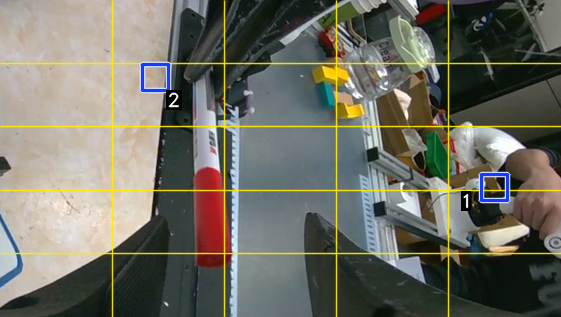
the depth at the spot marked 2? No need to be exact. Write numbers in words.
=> fifty-three centimetres
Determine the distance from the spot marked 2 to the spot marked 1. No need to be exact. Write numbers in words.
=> eighty-eight centimetres
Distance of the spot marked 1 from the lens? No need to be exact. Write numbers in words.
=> one hundred seven centimetres
